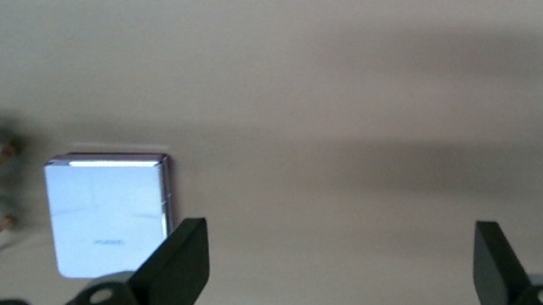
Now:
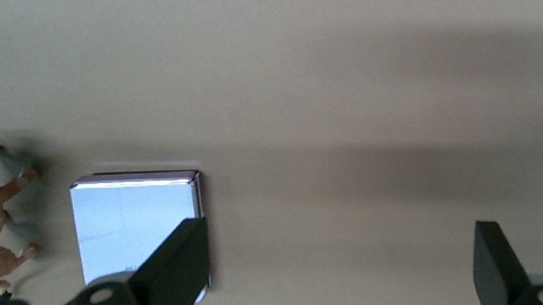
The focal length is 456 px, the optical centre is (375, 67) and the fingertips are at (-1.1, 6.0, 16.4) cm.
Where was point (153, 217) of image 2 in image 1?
[123, 195]
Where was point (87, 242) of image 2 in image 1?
[59, 216]
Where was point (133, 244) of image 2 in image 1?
[102, 219]
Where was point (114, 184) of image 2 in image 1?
[86, 164]
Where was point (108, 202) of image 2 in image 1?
[80, 180]
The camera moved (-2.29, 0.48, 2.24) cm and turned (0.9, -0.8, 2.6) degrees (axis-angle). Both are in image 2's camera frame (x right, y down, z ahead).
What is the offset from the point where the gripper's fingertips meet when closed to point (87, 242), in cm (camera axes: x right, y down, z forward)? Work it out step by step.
In image 1: (59, 216)
Lens distortion: small
Corrected for the turn = (59, 216) rotated by (-0.9, 0.8, -2.6) degrees = (74, 237)
Disparity in x = 74 - 87 = -13 px
Pixels from centre = 74 - 375 = -301 px
Depth = (focal length * move right - pixels from centre * move ahead) / disparity = (456 * (-2.29) - (-301) * 2.24) / (-13) = (-1044.24 - (-674.24)) / (-13) = -370 / (-13) = 28.5 cm
Right of the camera ≈ -18.3 cm
Down from the camera ≈ 11.1 cm
Offset = (right, down, depth) - fingertips = (-18.3, 11.1, 28.5) - (-1.1, 6.0, 16.4) = (-17.2, 5.1, 12.1) cm
Between the fingers? no
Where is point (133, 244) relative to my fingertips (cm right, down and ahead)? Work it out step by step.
In image 1: (102, 219)
Lens distortion: small
Corrected for the turn = (102, 219) rotated by (-0.9, 0.8, -2.6) degrees = (116, 238)
Disparity in x = 116 - 133 = -17 px
Pixels from centre = 116 - 375 = -259 px
Depth = (focal length * move right - pixels from centre * move ahead) / disparity = (456 * (-2.29) - (-259) * 2.24) / (-17) = (-1044.24 - (-580.16)) / (-17) = -464.08 / (-17) = 27.3 cm
Right of the camera ≈ -14.7 cm
Down from the camera ≈ 10.8 cm
Offset = (right, down, depth) - fingertips = (-14.7, 10.8, 27.3) - (-1.1, 6.0, 16.4) = (-13.6, 4.8, 10.9) cm
Between the fingers? no
